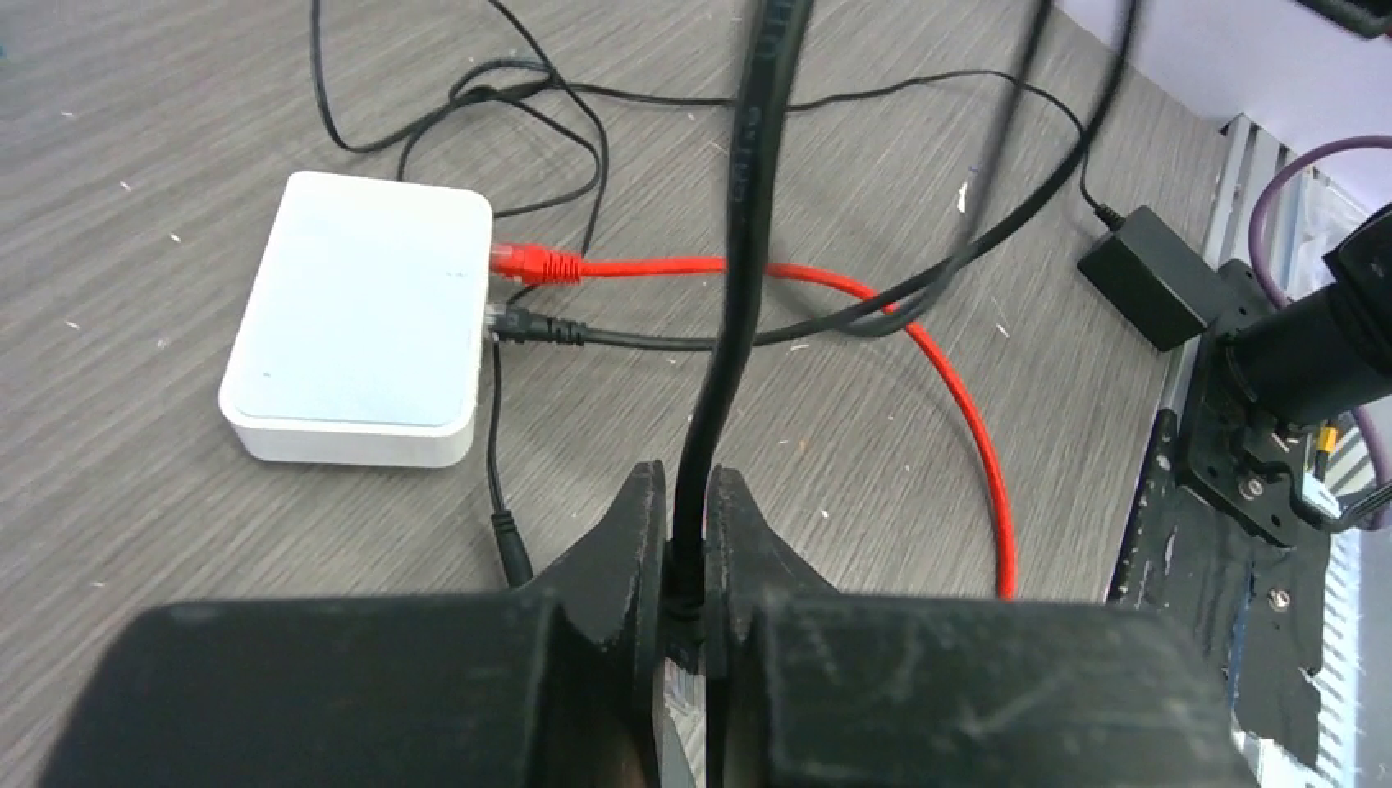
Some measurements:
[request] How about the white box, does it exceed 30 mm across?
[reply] Yes
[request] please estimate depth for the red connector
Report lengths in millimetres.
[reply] 267 mm
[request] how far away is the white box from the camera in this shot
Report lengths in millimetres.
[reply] 227 mm
